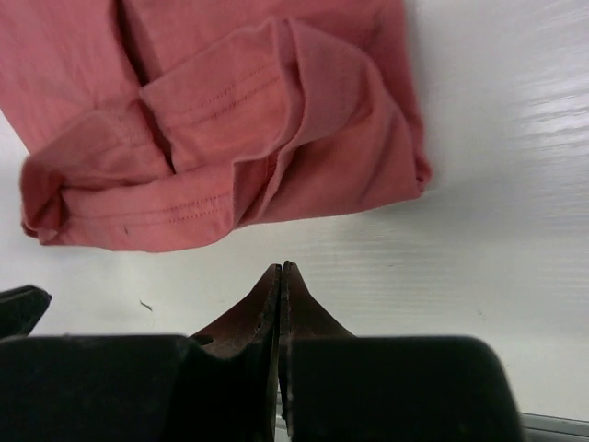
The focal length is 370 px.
What distance is the spot at pixel x=236, y=72 from the camera at? Use a full sentence.

The z-distance from the camera to the spot at pixel x=236, y=72 is 5.7 inches.

depth of the spot at pixel x=135, y=71
Use a full sentence.

Looking through the camera, the spot at pixel x=135, y=71 is about 6.7 inches away.

Work out how far the spot at pixel x=347, y=75 is from the camera's viewpoint. Use a full sentence.

The z-distance from the camera to the spot at pixel x=347, y=75 is 4.9 inches.

How far is it from the spot at pixel x=236, y=72 over to the spot at pixel x=488, y=180? Reply in plain English.

Straight-line distance, the spot at pixel x=236, y=72 to the spot at pixel x=488, y=180: 4.2 inches.

In this image, which is closer: the spot at pixel x=488, y=180 or the spot at pixel x=372, y=242? Use a full sentence.

Of the spot at pixel x=488, y=180 and the spot at pixel x=372, y=242, the one in front from the camera's view is the spot at pixel x=488, y=180.

i need the depth for the spot at pixel x=551, y=56
Use a full sentence.

The camera's distance to the spot at pixel x=551, y=56 comes out to 4.3 inches.

How far away does the spot at pixel x=291, y=308 sit from the point where this was shot? Use a full sentence.

Relative to the camera, the spot at pixel x=291, y=308 sits at a depth of 3.7 inches.

